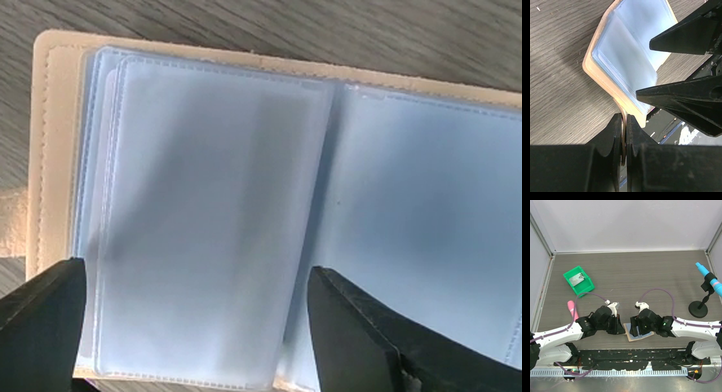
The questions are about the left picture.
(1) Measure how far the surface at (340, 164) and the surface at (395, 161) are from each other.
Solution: 14 mm.
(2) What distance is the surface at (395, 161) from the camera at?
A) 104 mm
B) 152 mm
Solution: B)
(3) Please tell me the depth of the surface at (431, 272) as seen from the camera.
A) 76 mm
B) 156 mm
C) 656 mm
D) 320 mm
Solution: B)
